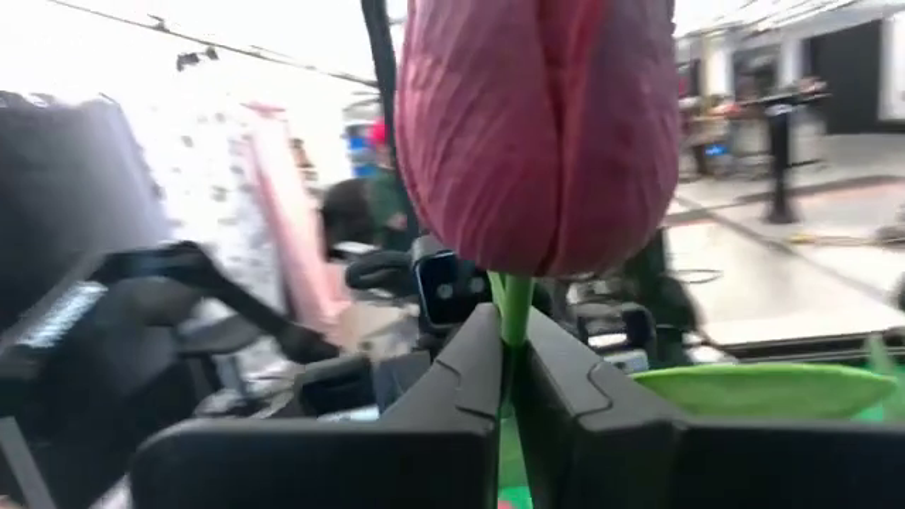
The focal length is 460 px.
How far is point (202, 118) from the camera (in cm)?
266.9
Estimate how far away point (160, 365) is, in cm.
222.2
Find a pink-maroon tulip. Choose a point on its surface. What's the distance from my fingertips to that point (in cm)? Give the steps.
Where the fingertips would meet: pixel (495, 330), depth ≈ 10.9 cm
Pink-maroon tulip: pixel (539, 96), depth ≈ 7.2 cm
Forward = object depth - fingertip depth = 7.2 - 10.9 = -3.7 cm
Right of the fingertips ≈ 0.3 cm
Down from the fingertips ≈ -4.3 cm
Distance = √(forward² + right² + down²) = √((-3.7)² + 0.3² + (-4.3)²) = 5.7 cm
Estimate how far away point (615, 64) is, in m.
0.071
